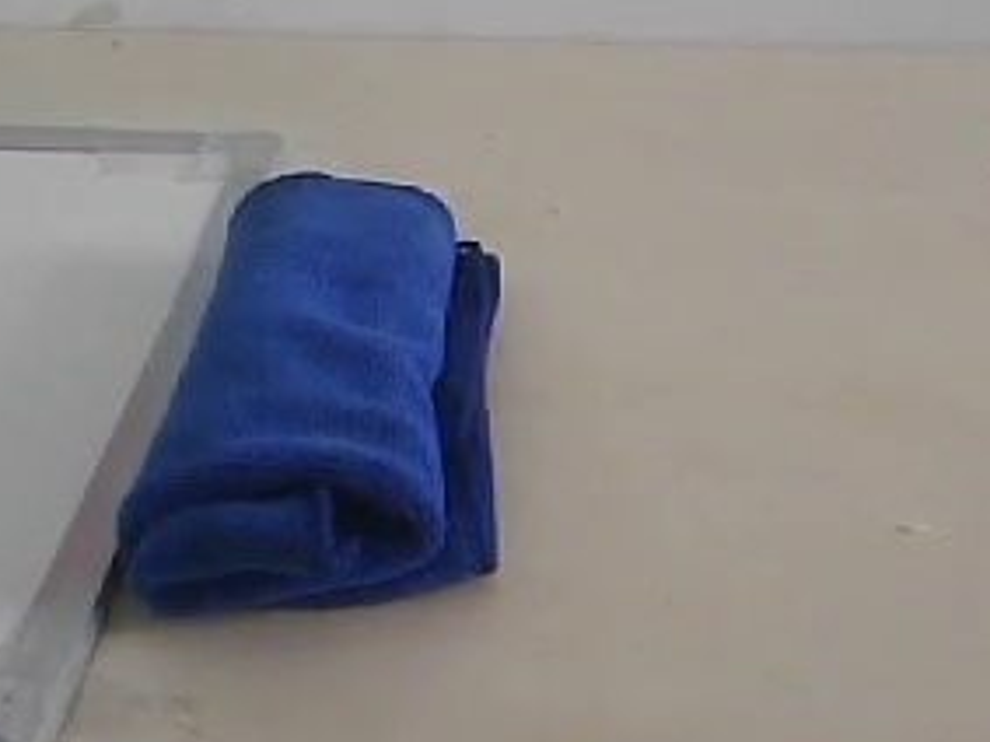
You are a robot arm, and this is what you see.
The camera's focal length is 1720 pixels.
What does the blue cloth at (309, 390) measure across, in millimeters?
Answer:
~78 mm
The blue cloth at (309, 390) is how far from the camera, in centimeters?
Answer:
~40.5 cm
